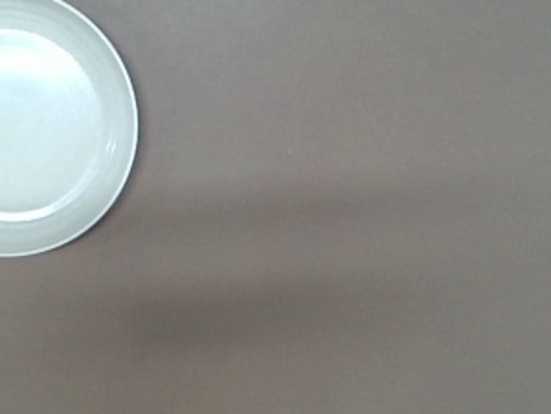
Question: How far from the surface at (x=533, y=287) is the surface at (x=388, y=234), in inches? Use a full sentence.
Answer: The surface at (x=388, y=234) and the surface at (x=533, y=287) sit about 4.9 in from each other.

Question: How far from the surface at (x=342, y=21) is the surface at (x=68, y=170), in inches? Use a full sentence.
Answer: The surface at (x=68, y=170) and the surface at (x=342, y=21) sit about 9.1 in from each other.

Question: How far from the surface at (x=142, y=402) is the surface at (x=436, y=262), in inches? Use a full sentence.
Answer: The surface at (x=436, y=262) and the surface at (x=142, y=402) sit about 10.2 in from each other.

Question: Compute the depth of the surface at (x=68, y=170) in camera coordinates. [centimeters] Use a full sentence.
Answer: From where the picture was taken, the surface at (x=68, y=170) is about 52.3 cm away.

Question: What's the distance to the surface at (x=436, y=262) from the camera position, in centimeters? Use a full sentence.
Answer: The camera is separated from the surface at (x=436, y=262) by 57.6 cm.

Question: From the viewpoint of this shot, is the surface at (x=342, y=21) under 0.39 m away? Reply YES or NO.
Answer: NO

